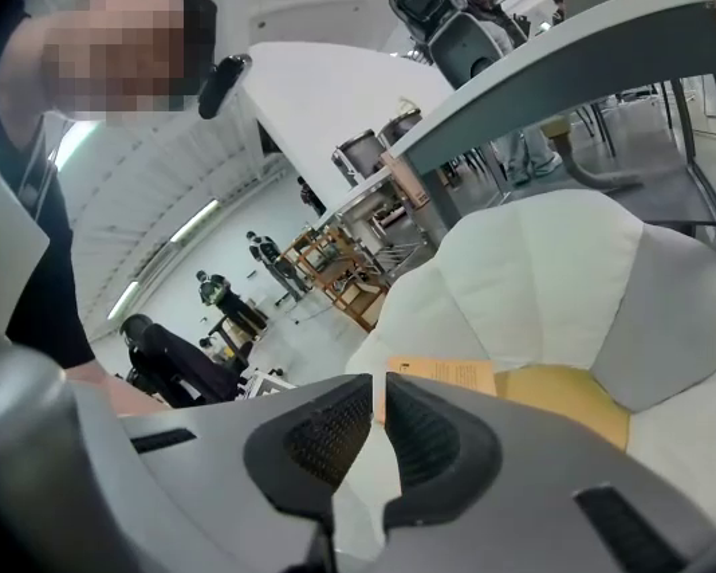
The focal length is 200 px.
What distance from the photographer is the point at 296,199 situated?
416.6 centimetres

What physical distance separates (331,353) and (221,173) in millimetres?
3690

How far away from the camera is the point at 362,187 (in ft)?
3.749

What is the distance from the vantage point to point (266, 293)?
14.286 ft

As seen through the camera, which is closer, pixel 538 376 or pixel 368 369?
pixel 538 376

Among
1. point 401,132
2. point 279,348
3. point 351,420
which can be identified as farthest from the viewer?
point 279,348

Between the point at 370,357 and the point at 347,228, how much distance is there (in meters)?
0.849

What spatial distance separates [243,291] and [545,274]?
488.3 cm

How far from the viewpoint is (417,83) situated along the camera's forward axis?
8.661 feet

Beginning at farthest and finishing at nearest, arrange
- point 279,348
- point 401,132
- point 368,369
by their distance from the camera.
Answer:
1. point 279,348
2. point 401,132
3. point 368,369

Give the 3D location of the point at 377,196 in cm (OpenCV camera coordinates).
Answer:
(12.0, -58.6, 123.6)

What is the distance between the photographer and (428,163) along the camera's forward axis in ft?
1.456

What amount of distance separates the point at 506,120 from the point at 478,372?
51.0 centimetres

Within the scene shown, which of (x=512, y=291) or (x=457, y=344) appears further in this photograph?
(x=457, y=344)

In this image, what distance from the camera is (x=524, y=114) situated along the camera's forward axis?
0.639ft

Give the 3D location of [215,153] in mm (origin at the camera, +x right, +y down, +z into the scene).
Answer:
(-2364, -2051, 2539)

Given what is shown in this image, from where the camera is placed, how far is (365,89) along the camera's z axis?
221.9 centimetres

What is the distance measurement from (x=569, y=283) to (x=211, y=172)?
443.2cm

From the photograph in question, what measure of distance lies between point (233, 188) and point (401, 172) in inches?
142.52

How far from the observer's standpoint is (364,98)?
2.220 metres

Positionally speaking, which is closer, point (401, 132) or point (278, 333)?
point (401, 132)

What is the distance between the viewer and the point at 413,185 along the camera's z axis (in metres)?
1.955

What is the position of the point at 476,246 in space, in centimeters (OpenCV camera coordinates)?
(27.3, -9.0, 41.3)
